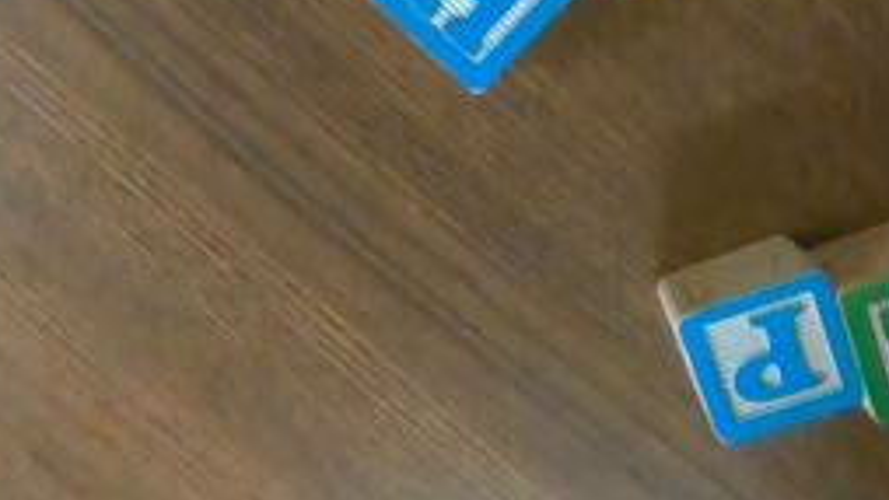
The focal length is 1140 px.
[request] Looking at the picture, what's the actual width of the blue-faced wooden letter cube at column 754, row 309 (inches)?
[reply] That'd be about 1.2in.
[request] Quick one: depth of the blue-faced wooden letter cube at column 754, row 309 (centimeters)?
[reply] Approximately 22.4cm.
